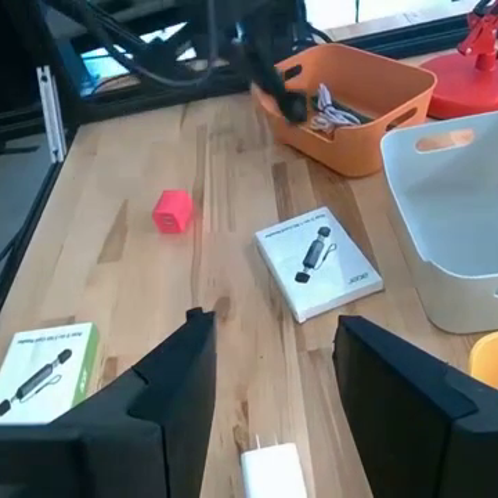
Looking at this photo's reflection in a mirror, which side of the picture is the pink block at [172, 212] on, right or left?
right
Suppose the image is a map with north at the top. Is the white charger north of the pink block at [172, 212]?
no
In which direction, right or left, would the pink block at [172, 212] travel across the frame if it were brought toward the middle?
right
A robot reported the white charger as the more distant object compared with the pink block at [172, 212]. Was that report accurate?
no
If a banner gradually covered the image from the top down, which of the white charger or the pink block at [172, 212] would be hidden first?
the pink block
